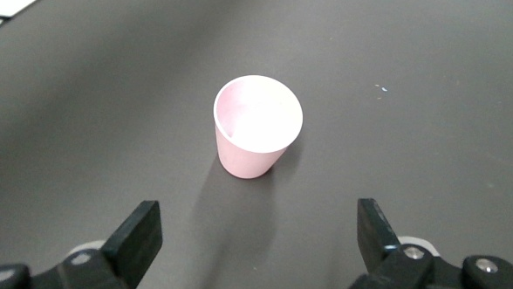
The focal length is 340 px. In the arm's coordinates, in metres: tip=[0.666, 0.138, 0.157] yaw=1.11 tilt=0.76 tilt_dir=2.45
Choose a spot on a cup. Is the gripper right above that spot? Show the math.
Cup: at (256, 127)
Spot straight below the gripper: (233, 276)
Offset right in the picture ≈ 0.011 m
Offset up in the picture ≈ 0.133 m
Picture right, in the arm's axes = (cos(yaw), sin(yaw)) = (cos(1.11), sin(1.11)) = (0.445, 0.896)
Picture up, in the arm's axes = (-sin(yaw), cos(yaw)) = (-0.896, 0.445)
Move = offset right × picture right + offset up × picture up = 0.011 × (0.445, 0.896) + 0.133 × (-0.896, 0.445) = (-0.114, 0.069) m
Goal = tip + move = (0.666, 0.138) + (-0.114, 0.069) = (0.552, 0.207) m
Length of the move = √((-0.114)² + 0.069²) = 0.133 m
Lined up (within 0.02 m)? 0.133 ≥ 0.02, so no
